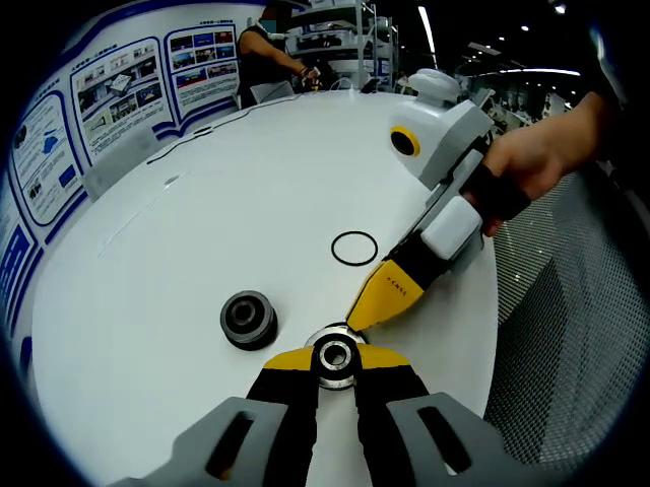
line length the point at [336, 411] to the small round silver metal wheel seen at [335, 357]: 0.038 meters
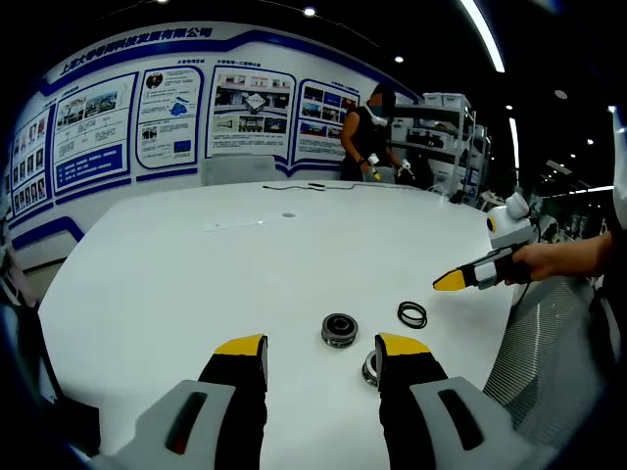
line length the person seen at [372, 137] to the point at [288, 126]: 1.072 meters
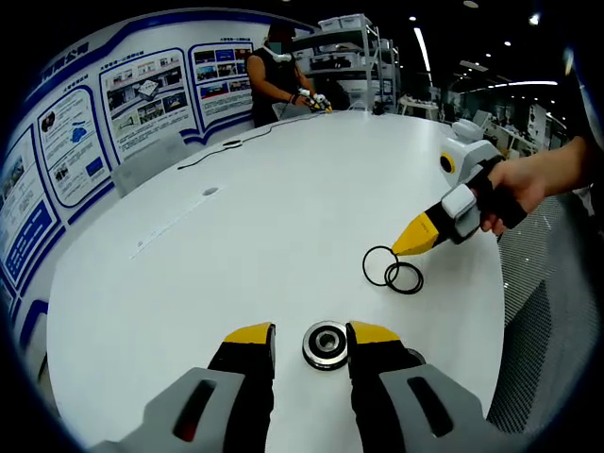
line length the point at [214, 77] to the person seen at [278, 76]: 1.102 meters
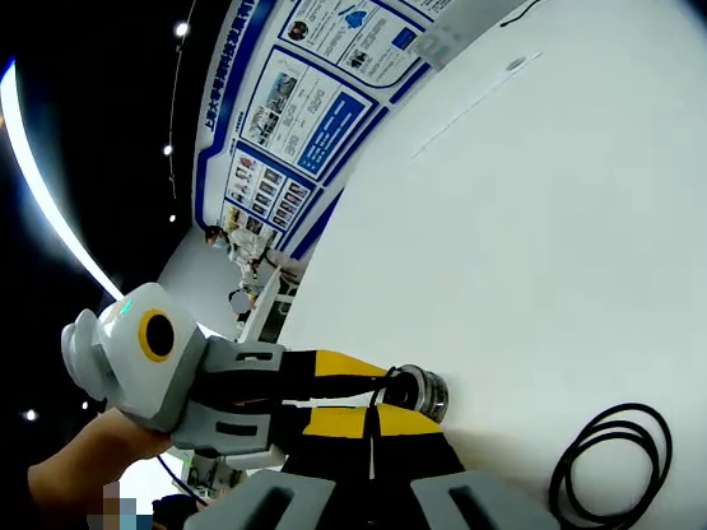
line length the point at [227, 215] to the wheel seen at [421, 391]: 4.113 meters
